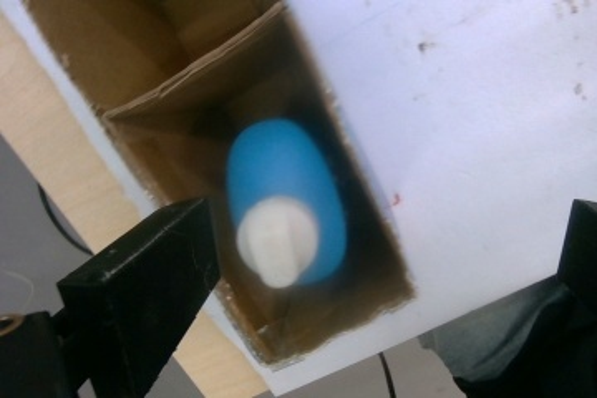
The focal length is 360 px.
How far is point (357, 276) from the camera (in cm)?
22.7
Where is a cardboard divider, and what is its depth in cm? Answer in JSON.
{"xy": [194, 70], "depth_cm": 15.8}
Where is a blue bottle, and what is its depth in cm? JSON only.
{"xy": [286, 203], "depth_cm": 14.9}
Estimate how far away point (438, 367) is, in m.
1.142
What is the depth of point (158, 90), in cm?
16.0
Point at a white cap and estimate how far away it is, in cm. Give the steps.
Position in the image: (276, 241)
Endpoints: (249, 209), (305, 266)
Size in pixels = sqrt((305 - 249)^2 + (266 - 209)^2) = 80 px
Real size: about 3.2 cm
Depth = focal length * real size / size in pixels = 360 * 3.2 / 80 = 14.4 cm
